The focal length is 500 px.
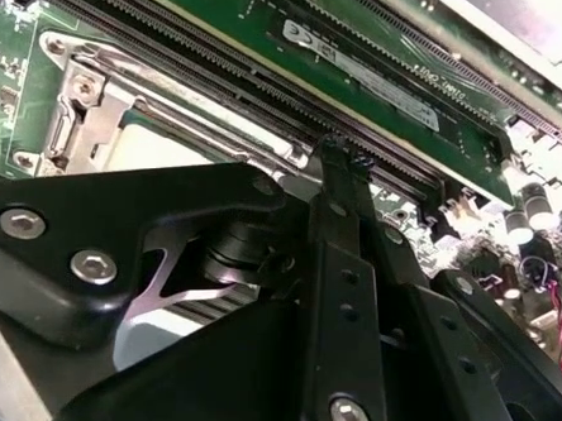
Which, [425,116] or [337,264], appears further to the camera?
[425,116]

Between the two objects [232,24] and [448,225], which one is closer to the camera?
[232,24]

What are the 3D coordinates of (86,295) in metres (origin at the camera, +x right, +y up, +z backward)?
(-0.026, -0.011, -0.069)

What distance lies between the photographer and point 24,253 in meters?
0.070

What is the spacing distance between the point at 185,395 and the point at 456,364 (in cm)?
4.3

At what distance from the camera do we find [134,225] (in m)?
0.084

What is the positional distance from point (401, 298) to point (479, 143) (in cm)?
6.5

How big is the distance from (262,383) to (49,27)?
0.418 feet

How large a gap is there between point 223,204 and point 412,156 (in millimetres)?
76

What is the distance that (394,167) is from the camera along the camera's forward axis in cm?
16.5

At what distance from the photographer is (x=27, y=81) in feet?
0.533

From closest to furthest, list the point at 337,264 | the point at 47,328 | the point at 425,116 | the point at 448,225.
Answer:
the point at 47,328 < the point at 337,264 < the point at 425,116 < the point at 448,225

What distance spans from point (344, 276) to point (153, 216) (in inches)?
1.41

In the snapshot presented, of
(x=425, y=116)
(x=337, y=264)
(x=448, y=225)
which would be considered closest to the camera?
(x=337, y=264)

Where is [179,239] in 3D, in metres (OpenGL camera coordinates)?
(-0.019, -0.006, -0.097)

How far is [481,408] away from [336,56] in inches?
3.36

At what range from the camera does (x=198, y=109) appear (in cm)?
15.8

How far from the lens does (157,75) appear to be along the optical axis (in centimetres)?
15.1

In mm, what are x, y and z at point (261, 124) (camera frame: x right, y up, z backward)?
(-6, 27, -159)

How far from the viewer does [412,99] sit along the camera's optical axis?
0.432ft

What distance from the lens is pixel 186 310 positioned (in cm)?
23.8

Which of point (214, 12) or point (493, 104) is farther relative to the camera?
point (493, 104)

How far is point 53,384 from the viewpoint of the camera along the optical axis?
67 millimetres
